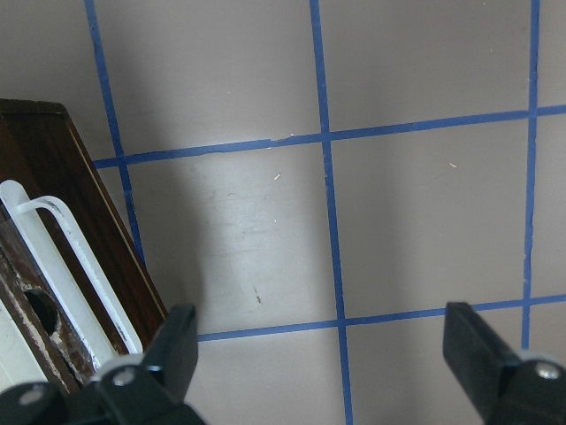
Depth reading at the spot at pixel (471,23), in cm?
Roughly 44.5 centimeters from the viewpoint.

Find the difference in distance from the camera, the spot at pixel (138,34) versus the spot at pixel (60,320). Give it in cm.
The spot at pixel (138,34) is 11.6 centimeters farther back.

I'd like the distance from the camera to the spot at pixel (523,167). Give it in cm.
Around 48.4 centimeters.

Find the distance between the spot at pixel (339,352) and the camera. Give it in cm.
Somewhere near 53.8 centimeters.

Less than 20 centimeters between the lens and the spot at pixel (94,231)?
No.

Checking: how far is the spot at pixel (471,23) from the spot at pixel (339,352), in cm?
Somewhere around 41.9 centimeters.

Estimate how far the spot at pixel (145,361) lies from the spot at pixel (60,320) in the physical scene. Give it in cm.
It comes to 26.5 centimeters.

